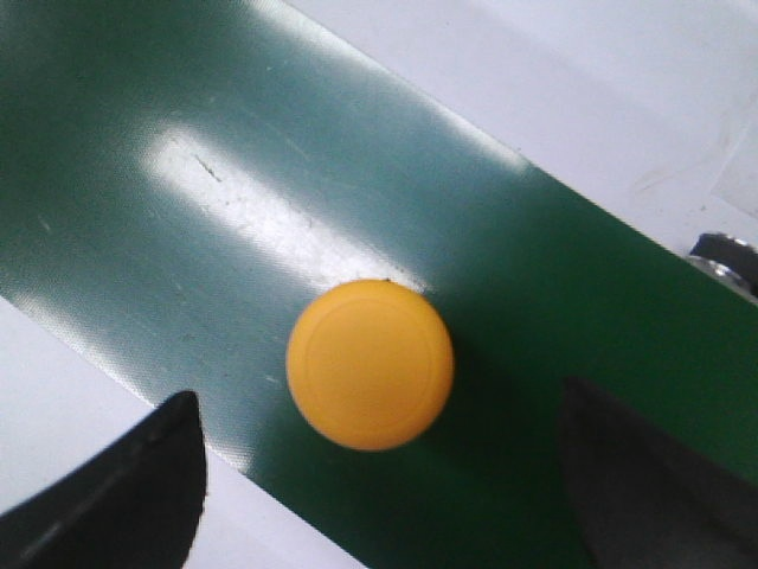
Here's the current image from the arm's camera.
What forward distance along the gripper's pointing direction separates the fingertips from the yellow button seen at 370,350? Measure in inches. ~1.2 in
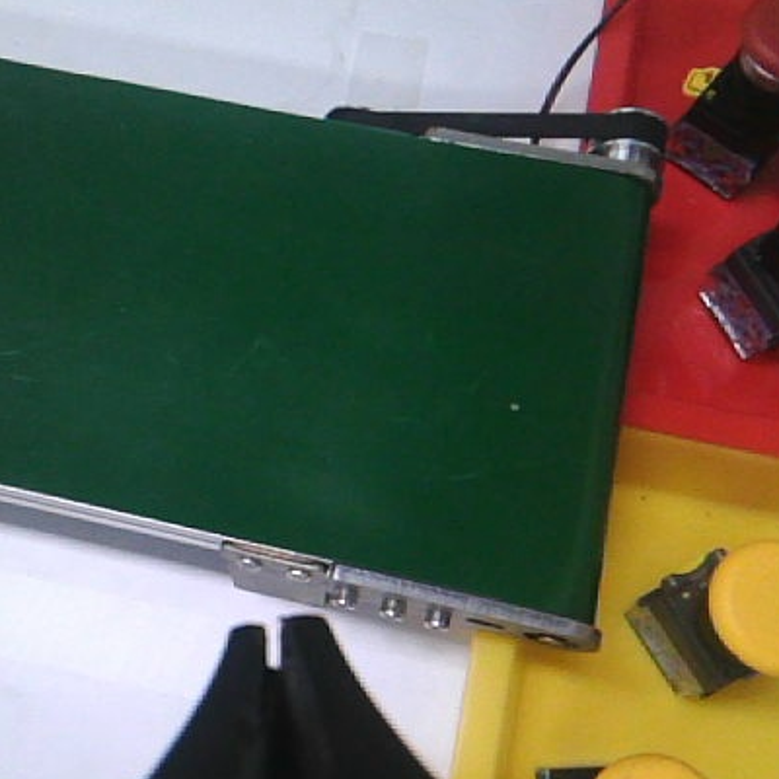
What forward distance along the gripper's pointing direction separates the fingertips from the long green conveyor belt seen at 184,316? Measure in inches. ~8.1 in
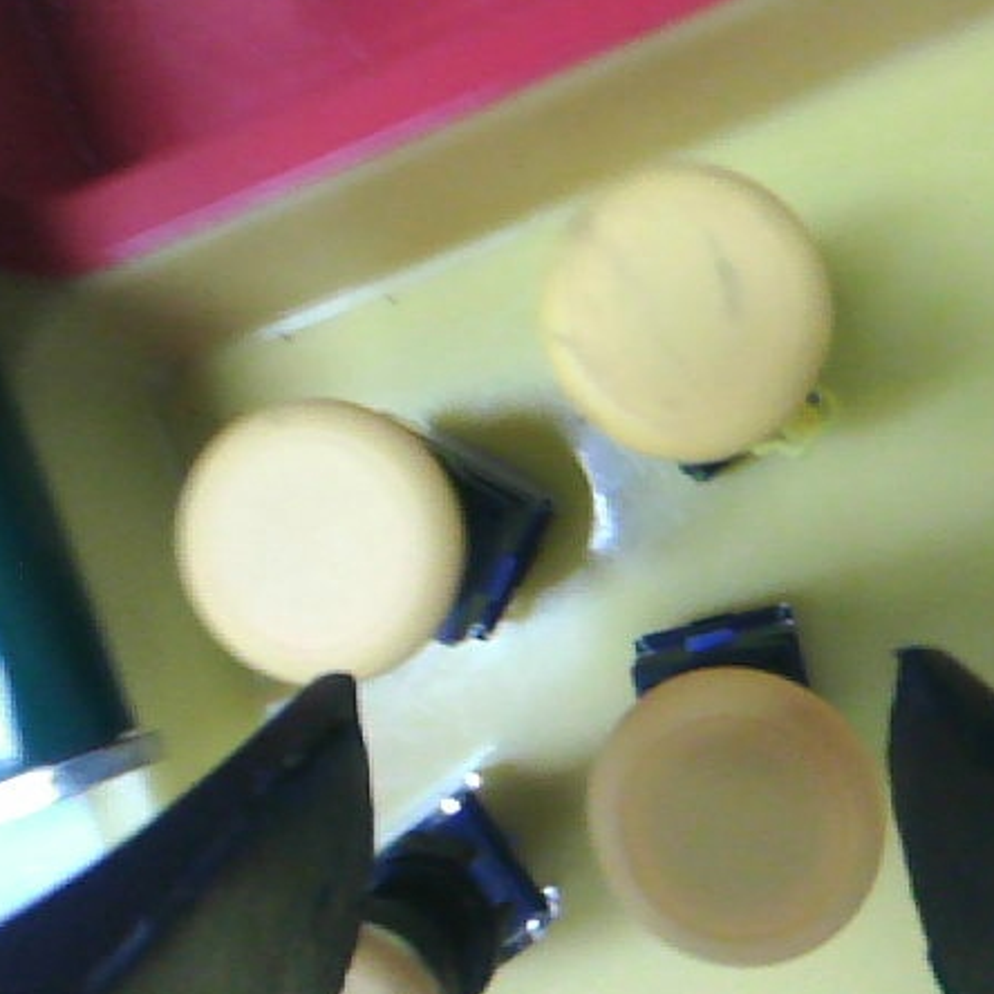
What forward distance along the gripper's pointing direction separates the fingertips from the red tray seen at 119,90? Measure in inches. ~5.6 in
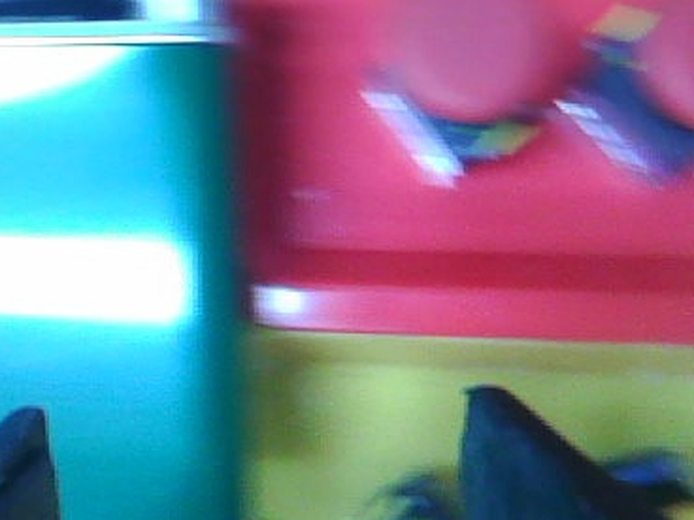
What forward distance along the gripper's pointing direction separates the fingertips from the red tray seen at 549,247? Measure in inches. ~6.2 in
